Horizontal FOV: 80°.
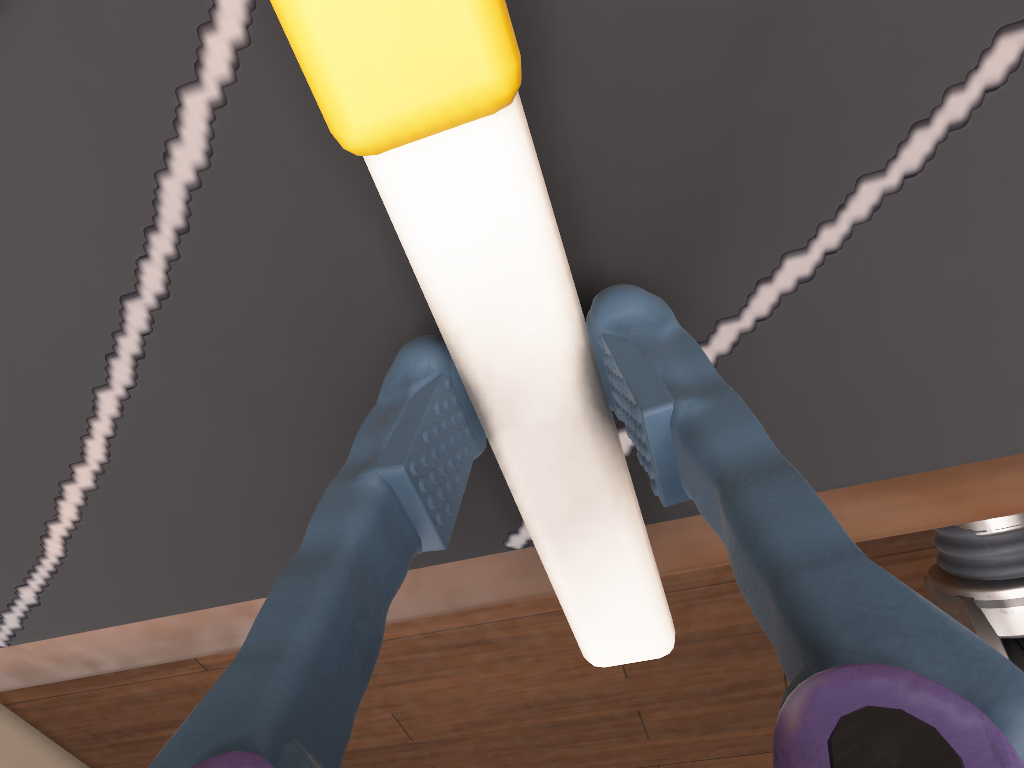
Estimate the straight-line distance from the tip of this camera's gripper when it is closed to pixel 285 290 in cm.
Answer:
6.0

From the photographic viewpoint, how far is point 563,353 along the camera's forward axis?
11.8 cm

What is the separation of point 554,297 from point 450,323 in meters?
0.020

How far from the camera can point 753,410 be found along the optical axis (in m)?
0.157

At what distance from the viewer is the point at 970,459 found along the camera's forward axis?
165 millimetres

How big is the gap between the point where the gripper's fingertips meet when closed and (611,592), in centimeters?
6.4

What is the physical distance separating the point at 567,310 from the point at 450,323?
0.88 inches

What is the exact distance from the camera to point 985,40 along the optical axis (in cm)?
11.0

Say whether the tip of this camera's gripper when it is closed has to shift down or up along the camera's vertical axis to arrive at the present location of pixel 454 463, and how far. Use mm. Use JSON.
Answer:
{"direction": "down", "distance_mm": 19}

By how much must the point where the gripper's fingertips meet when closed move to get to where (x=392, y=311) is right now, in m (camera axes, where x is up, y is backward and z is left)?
(0.014, -0.007, 0.033)

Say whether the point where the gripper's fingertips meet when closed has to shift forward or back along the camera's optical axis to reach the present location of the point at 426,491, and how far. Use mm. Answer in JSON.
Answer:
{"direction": "back", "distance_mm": 28}

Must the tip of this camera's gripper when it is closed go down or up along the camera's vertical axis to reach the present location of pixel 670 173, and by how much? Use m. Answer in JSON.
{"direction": "up", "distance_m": 0.040}

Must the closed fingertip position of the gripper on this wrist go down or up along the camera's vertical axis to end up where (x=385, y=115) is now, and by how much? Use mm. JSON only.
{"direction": "up", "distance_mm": 37}

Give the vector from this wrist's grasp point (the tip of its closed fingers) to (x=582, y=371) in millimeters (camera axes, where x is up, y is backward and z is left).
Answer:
(-1, 14, -9)

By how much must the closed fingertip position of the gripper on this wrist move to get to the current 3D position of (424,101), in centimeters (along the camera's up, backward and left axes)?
(3.9, 4.5, 1.8)

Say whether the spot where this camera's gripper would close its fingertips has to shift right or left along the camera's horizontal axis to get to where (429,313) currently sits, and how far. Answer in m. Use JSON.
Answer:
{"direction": "left", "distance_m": 0.024}

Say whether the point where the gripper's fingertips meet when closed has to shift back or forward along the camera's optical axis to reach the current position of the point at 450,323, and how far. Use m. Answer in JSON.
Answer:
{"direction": "back", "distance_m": 0.020}

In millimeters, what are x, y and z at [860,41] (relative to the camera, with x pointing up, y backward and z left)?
(62, -111, -63)

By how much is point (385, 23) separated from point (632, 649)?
159 millimetres

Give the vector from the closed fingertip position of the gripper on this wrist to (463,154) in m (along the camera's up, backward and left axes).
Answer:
(0.034, 0.038, 0.013)
